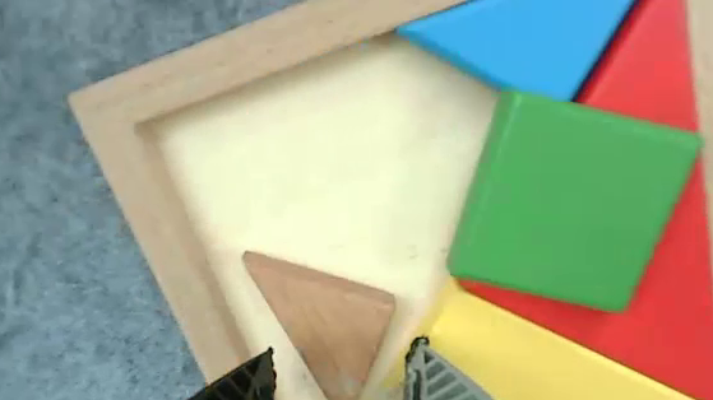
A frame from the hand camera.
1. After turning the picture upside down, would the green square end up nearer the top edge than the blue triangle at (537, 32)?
Yes.
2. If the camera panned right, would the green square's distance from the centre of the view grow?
No.
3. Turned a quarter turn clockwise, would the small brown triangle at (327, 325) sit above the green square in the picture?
Yes.
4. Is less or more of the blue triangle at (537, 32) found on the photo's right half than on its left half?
More.
